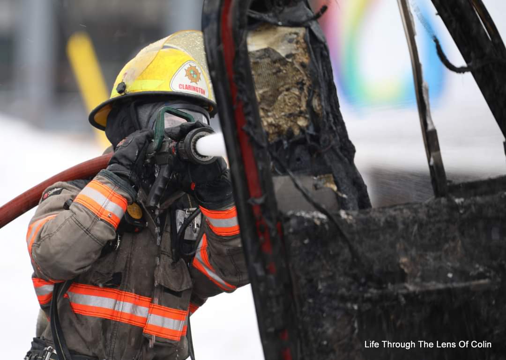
1. Tell me the width of the protective glove at (202, 175) in the real world.
about 0.4ft
2. Tell me the width of the yellow fire helmet at (163, 75) in the real world.
about 1.0ft
3. What's the distance from my viewpoint to the helmet brim at (107, 104)?
about 6.5ft
